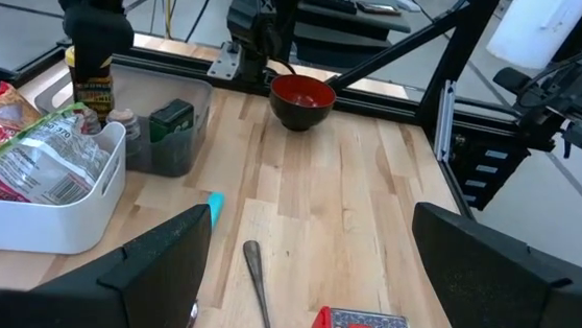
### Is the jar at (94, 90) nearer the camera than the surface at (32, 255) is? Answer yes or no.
no

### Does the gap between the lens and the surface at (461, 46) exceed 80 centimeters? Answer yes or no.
no

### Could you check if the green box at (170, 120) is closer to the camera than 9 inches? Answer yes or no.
no

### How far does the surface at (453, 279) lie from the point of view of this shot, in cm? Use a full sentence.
In this image, the depth of the surface at (453, 279) is roughly 8.8 centimeters.

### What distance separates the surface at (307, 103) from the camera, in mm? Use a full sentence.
The range from the camera to the surface at (307, 103) is 621 millimeters.

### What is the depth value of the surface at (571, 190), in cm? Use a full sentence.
The surface at (571, 190) sits 225.2 centimeters from the camera.

